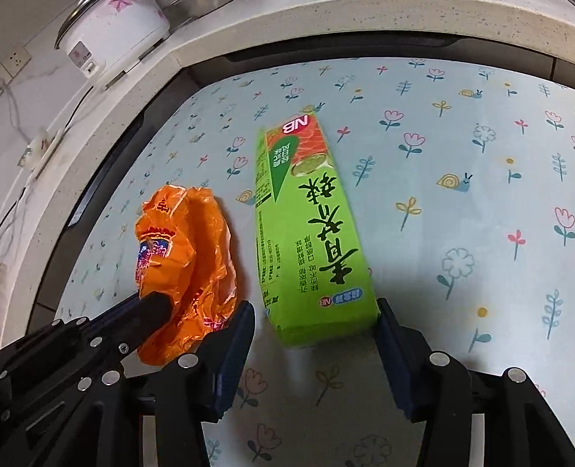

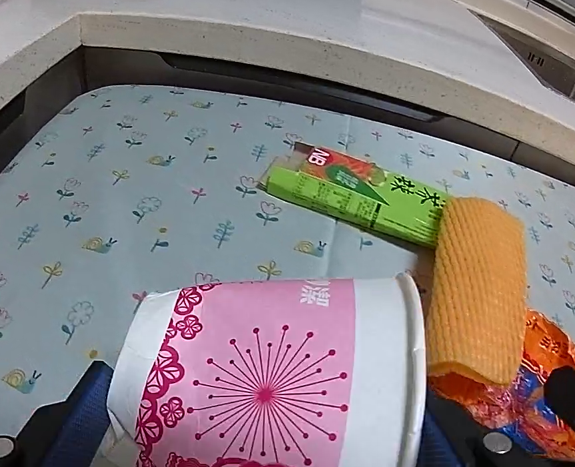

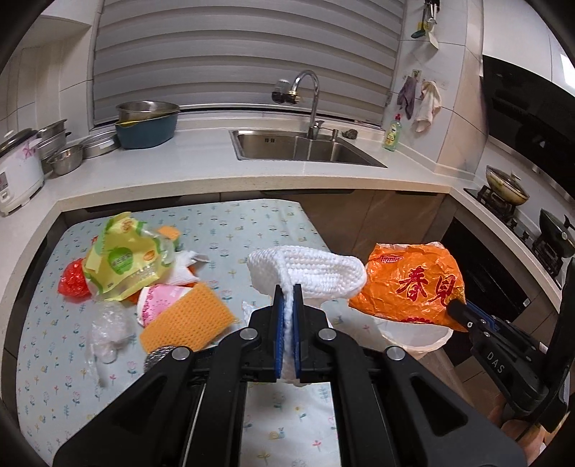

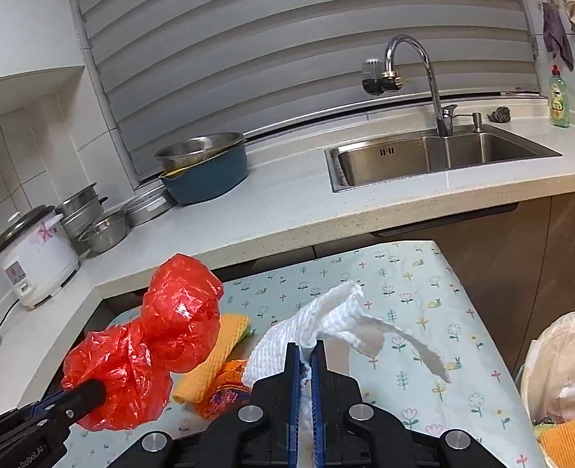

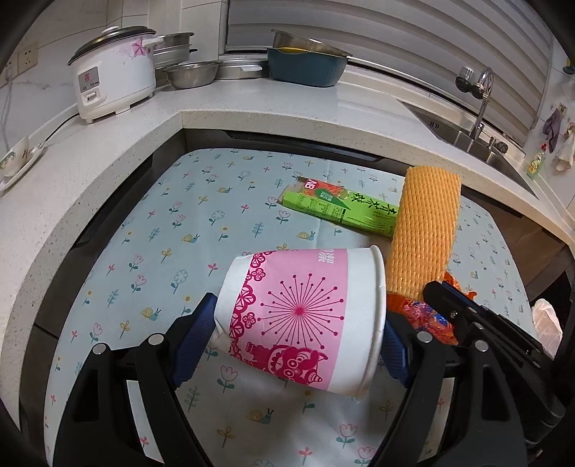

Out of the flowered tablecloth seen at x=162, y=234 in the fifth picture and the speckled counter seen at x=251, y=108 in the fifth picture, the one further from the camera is the speckled counter.
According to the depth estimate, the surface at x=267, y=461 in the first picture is 10.3 cm from the camera.
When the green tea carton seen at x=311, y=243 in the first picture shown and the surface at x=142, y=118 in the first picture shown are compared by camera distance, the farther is the surface at x=142, y=118 in the first picture shown.
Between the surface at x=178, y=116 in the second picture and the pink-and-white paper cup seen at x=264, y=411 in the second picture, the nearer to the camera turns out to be the pink-and-white paper cup seen at x=264, y=411 in the second picture.
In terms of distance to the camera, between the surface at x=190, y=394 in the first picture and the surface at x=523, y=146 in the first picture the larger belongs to the surface at x=523, y=146 in the first picture.
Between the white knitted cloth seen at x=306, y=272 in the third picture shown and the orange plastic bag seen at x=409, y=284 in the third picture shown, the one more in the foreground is the white knitted cloth.
